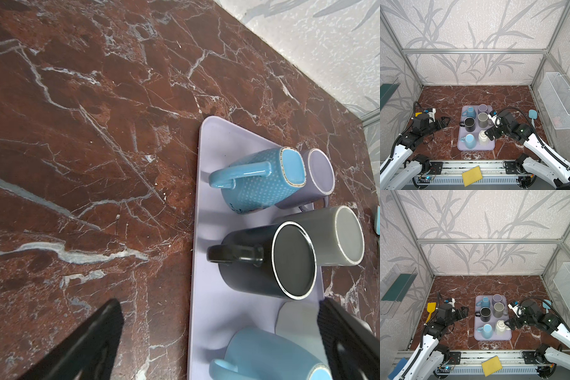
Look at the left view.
what's the in-plane offset to the white mug at (296, 316) from the tool tip's line
[millimetres] Roughly is fine. Write numbers in words.
=> One hundred fourteen millimetres right, two hundred eight millimetres down.
Could you work out how far sideways the hand has to go to line up with the black mug at (263, 263), in millimetres? Roughly is fine. Write numbers in words.
=> Forty-seven millimetres right.
Estimate how much forward motion is left before the fingertips draw even with the black mug at (263, 263). [millimetres] Roughly is fine. Write numbers in words.
=> One hundred seven millimetres.
